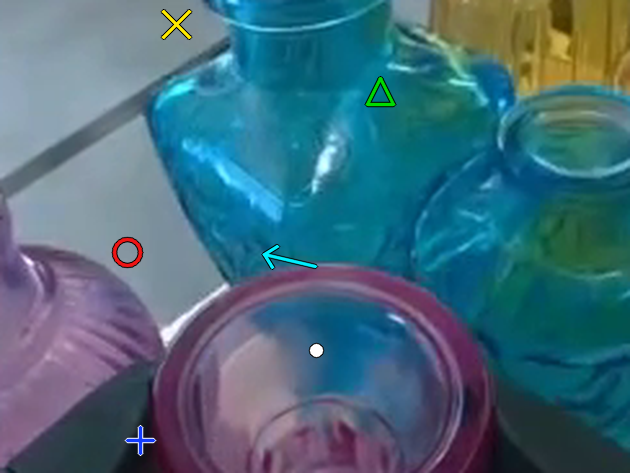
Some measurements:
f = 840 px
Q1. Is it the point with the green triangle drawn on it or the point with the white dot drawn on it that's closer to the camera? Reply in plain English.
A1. It looks like the point with the white dot drawn on it is nearer.

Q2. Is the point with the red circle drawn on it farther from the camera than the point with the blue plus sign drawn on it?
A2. yes

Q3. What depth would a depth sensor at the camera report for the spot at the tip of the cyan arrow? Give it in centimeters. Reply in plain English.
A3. Close to 18.8cm.

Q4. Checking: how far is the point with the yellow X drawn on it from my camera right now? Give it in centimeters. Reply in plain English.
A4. Estimated at 214.9cm.

